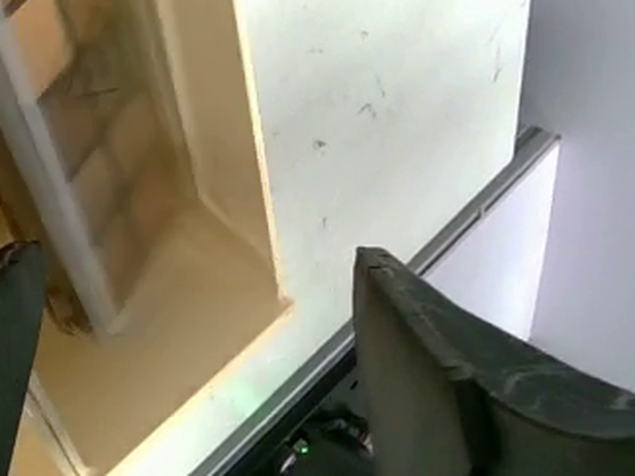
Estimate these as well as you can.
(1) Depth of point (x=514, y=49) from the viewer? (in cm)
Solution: about 44.8 cm
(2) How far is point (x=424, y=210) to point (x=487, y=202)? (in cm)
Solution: about 7.9 cm
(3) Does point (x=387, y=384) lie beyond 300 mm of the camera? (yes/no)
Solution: no
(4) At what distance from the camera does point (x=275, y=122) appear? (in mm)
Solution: about 299 mm
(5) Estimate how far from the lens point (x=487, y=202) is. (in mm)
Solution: about 507 mm
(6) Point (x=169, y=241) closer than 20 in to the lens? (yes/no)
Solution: yes
